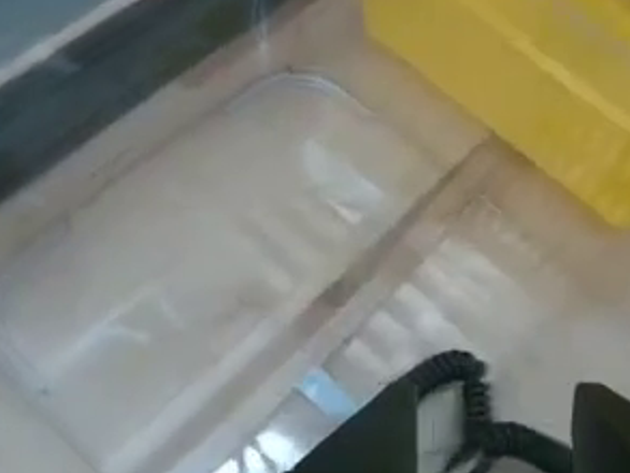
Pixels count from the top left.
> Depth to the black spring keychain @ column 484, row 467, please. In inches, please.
7.7
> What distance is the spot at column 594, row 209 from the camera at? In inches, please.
9.6
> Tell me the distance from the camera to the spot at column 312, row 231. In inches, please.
9.4
